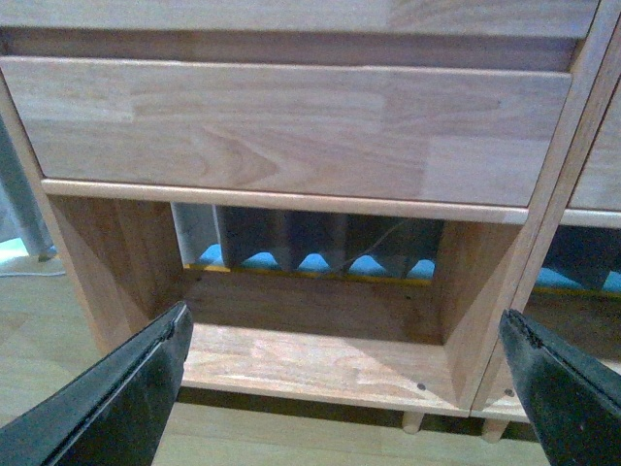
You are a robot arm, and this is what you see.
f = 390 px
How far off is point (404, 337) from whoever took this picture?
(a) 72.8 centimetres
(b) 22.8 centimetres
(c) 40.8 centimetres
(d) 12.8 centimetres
(a)
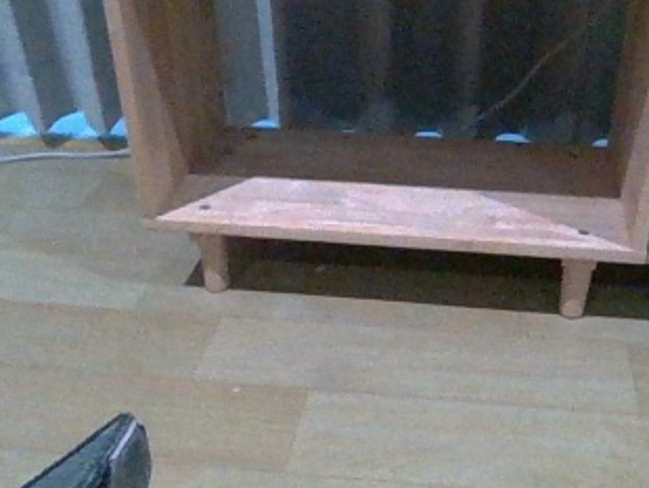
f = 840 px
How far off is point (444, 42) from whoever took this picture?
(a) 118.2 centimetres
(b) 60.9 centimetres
(a)
